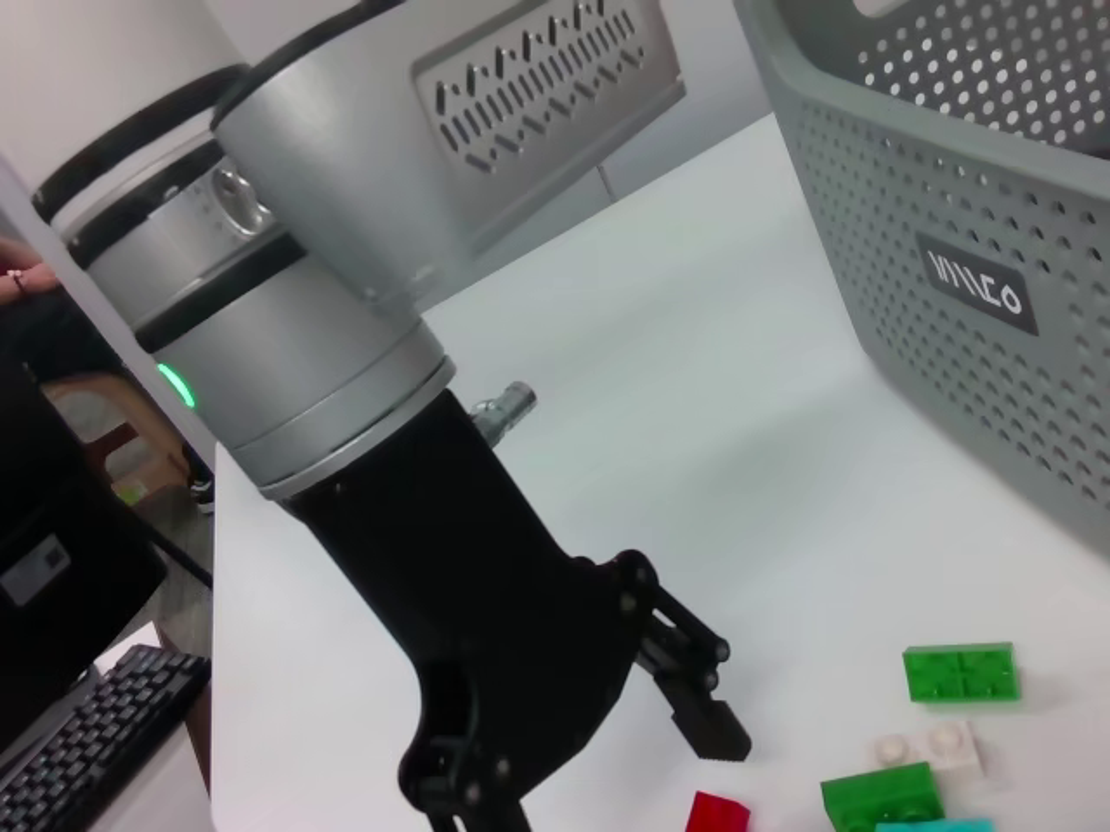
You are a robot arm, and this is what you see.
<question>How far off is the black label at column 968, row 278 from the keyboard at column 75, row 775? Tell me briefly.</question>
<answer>Looks like 77.7 cm.</answer>
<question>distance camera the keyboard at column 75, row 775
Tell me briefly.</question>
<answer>It's 82.3 cm away.</answer>
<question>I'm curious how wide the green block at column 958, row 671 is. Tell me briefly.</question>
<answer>1.7 cm</answer>
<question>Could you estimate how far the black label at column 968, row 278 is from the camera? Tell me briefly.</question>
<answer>About 32.3 cm.</answer>
